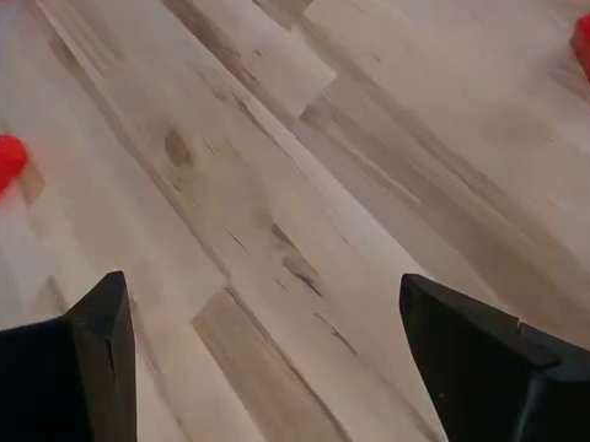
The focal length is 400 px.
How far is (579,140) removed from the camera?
18.4cm

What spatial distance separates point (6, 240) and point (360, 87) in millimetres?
340

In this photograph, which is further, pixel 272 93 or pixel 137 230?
pixel 137 230

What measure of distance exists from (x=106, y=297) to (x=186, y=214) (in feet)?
0.630

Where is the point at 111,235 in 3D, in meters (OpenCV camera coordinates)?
(-0.141, 0.011, 0.298)

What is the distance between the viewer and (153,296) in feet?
0.899

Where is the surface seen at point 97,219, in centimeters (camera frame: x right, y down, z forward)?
(-15.6, -0.1, 30.7)

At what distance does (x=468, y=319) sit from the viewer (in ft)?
0.256

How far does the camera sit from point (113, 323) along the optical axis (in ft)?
0.235

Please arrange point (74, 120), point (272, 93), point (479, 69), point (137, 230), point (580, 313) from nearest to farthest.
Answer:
point (580, 313), point (479, 69), point (272, 93), point (137, 230), point (74, 120)

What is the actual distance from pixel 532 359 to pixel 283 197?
0.188 metres

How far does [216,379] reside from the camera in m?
0.245

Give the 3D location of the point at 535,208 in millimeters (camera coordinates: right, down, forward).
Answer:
(111, -6, 188)

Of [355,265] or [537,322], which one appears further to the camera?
[355,265]

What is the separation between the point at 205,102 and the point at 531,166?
0.662 ft

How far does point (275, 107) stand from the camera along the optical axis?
0.252 metres

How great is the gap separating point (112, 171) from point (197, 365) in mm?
164

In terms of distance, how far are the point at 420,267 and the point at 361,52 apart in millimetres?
127

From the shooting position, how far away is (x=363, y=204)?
0.221 metres

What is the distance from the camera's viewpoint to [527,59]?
0.197 metres

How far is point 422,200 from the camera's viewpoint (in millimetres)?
209

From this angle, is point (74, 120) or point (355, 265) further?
point (74, 120)

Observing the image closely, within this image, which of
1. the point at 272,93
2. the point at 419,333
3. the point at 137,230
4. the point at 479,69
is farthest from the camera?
the point at 137,230
